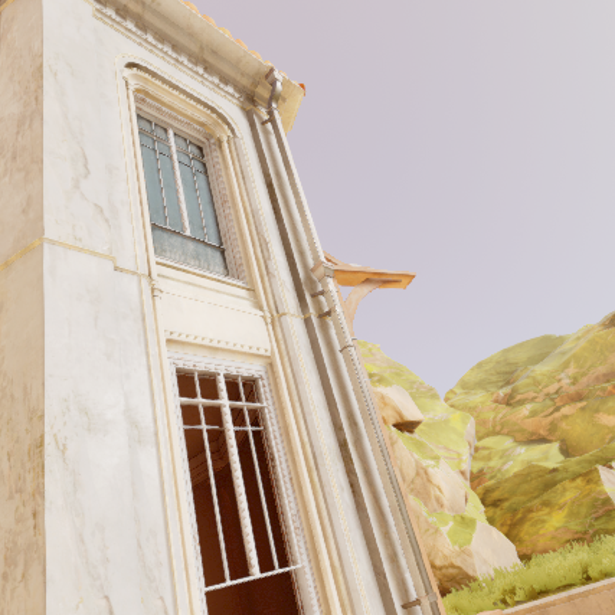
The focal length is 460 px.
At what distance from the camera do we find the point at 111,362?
141 inches

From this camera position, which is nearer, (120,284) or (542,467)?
(120,284)

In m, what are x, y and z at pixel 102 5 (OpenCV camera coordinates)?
(-2.45, -3.63, 6.51)

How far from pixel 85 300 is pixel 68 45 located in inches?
128

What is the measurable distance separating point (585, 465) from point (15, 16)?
495 inches

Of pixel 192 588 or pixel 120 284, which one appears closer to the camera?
pixel 192 588

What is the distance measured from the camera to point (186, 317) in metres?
4.67

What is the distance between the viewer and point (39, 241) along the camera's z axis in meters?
3.86

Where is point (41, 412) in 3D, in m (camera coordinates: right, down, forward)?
(-1.69, 0.70, 3.09)

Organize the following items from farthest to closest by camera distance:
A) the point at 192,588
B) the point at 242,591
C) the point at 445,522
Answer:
the point at 445,522, the point at 242,591, the point at 192,588

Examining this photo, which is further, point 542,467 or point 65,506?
point 542,467

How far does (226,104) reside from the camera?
7.42 m

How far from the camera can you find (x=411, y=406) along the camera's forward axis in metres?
11.5

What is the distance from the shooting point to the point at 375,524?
14.0 ft

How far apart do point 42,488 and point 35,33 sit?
4772 mm

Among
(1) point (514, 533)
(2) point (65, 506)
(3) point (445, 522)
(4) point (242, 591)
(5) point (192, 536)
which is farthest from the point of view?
(1) point (514, 533)

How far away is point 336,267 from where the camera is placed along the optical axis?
22.7 feet

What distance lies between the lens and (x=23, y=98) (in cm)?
500

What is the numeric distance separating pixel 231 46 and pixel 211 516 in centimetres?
762

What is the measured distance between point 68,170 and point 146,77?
271cm

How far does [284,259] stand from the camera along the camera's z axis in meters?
6.08

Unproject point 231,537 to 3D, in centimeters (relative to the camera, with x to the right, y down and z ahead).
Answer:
(-128, 393, 753)

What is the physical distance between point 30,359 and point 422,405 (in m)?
15.3
